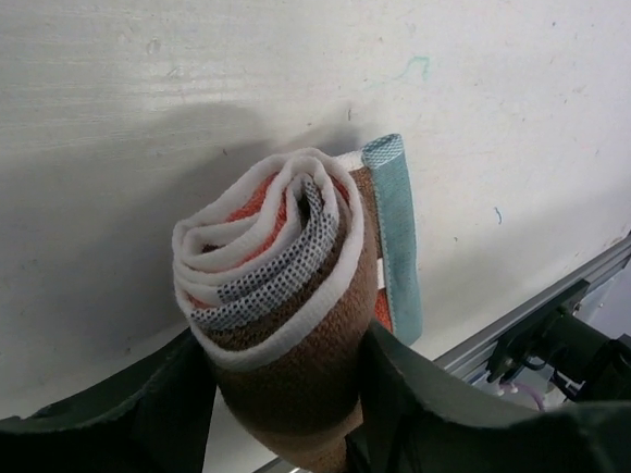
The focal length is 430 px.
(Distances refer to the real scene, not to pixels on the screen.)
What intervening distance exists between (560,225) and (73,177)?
1.280ft

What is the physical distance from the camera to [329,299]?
4.11 inches

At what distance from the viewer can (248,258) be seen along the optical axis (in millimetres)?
103

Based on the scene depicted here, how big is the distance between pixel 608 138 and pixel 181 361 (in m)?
0.378

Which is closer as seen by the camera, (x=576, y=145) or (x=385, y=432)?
(x=385, y=432)

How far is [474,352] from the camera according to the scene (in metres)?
0.391

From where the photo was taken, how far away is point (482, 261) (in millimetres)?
303

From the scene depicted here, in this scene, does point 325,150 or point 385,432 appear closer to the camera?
point 385,432

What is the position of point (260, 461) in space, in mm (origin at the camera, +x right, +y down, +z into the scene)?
(-32, 131, 243)

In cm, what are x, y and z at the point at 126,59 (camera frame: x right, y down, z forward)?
(-4.4, -4.2, 10.0)

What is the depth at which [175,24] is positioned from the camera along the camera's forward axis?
0.337 feet

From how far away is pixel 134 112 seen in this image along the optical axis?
106 millimetres

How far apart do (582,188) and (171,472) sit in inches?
15.28

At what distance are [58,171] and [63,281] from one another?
0.032 metres

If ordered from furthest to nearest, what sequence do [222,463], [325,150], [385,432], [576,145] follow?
1. [576,145]
2. [222,463]
3. [325,150]
4. [385,432]

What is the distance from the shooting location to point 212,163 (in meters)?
0.128

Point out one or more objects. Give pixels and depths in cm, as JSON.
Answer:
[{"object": "rolled brown terry towel", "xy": [285, 309], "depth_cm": 10.2}, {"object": "flat teal-trimmed hem", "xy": [398, 232], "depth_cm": 17.0}]

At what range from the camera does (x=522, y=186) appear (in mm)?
281
